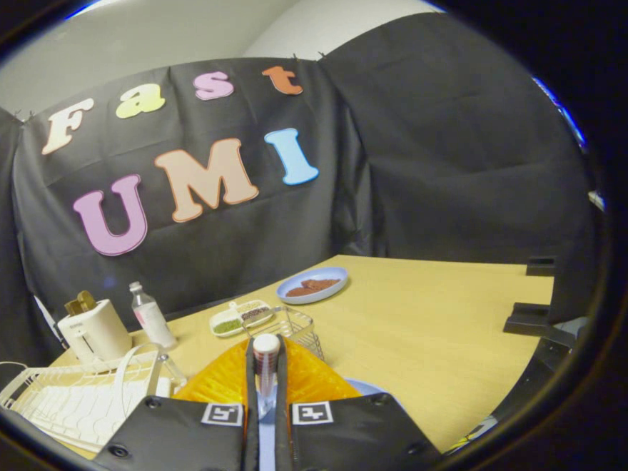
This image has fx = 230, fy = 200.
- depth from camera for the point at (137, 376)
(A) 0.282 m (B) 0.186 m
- A
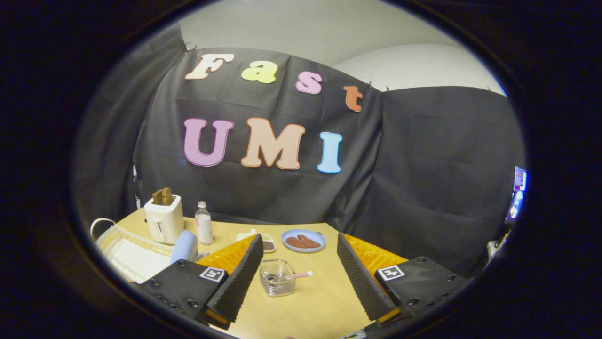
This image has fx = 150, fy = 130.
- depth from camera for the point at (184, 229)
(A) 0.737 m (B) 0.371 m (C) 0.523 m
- C
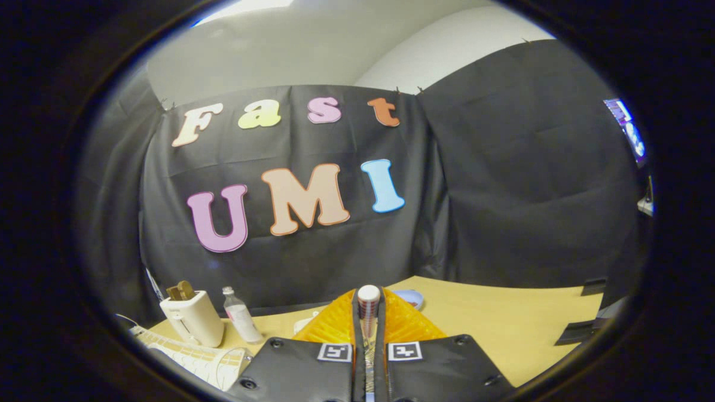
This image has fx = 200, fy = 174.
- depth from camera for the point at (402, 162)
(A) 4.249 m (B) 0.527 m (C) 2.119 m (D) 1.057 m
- D
